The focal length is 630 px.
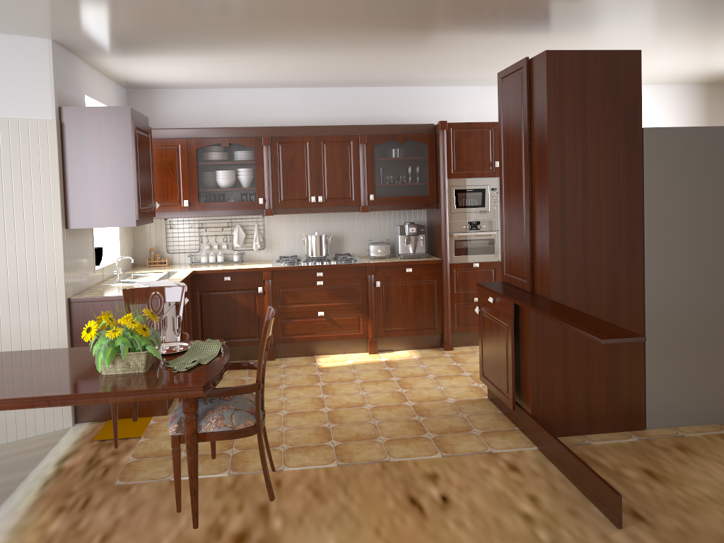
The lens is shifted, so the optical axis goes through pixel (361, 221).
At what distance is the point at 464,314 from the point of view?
18.5 ft

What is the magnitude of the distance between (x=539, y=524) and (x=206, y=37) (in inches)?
129

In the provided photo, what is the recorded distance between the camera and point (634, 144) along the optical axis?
3.55 m

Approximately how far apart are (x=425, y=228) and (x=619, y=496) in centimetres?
341

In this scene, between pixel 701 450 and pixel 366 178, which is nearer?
pixel 701 450

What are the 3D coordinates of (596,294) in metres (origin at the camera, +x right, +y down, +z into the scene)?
(1.33, 0.42, 3.56)

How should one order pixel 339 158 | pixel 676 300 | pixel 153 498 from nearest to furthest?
pixel 153 498, pixel 676 300, pixel 339 158

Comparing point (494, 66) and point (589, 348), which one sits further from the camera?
point (494, 66)

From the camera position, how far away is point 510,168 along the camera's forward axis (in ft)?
13.1

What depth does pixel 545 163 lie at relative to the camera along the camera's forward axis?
139 inches

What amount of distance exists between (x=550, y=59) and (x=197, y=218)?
365 centimetres

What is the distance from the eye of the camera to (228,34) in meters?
3.90

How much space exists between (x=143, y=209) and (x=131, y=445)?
152 cm

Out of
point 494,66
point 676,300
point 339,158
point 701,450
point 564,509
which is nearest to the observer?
point 564,509

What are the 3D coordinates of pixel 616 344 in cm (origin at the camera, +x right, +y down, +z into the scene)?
(146, 71, 359)

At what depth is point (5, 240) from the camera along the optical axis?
12.3ft

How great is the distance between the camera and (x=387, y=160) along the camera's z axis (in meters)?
5.62

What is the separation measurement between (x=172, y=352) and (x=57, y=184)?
179 cm

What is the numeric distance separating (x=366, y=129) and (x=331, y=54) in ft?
3.79

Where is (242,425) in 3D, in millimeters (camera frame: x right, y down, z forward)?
(-475, 812, 2490)

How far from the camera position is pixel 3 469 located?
340 cm

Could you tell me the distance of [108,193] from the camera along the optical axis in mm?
4036

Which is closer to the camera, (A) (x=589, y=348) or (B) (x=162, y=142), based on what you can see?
(A) (x=589, y=348)
